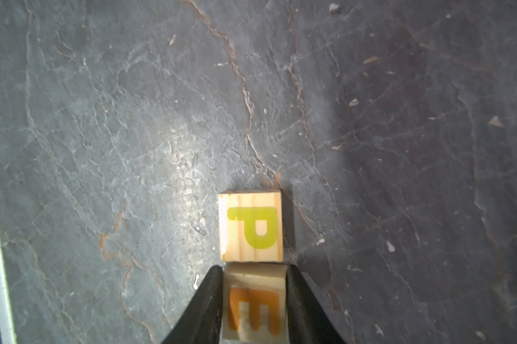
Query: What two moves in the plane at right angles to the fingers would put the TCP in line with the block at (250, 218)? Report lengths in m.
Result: 0.00m left, then 0.03m up
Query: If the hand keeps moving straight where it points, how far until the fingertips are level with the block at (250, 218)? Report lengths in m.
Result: 0.01m
